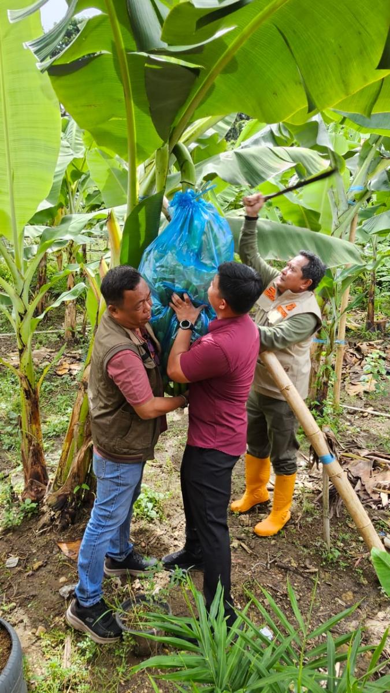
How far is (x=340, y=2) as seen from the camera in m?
1.63

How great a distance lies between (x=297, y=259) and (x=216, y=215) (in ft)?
2.59

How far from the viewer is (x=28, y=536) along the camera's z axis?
2512mm

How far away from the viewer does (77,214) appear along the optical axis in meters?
2.87

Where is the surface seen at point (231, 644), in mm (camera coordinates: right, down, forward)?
(141, 1152, 1774)

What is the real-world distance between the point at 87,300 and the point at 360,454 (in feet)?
7.02

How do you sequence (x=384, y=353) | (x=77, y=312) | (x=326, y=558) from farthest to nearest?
1. (x=77, y=312)
2. (x=384, y=353)
3. (x=326, y=558)

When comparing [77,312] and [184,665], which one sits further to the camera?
[77,312]

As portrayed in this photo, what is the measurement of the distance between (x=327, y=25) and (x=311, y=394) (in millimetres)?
2995

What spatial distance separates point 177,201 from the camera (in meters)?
1.62

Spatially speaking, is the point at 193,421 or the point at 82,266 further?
the point at 82,266

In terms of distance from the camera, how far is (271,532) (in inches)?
107

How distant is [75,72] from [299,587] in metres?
2.62

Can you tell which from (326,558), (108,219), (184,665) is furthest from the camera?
(326,558)

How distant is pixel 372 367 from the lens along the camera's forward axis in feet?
12.4

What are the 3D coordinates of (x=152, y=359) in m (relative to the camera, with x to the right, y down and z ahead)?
(-0.16, 0.05, 1.76)

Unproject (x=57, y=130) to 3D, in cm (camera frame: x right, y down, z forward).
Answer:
(-66, -104, 221)

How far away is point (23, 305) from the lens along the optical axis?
254cm

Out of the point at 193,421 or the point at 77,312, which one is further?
the point at 77,312

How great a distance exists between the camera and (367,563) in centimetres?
256

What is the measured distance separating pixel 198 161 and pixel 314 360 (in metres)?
1.98

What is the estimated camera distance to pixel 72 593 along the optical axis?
2160 mm

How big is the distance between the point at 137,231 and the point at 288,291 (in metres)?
0.97
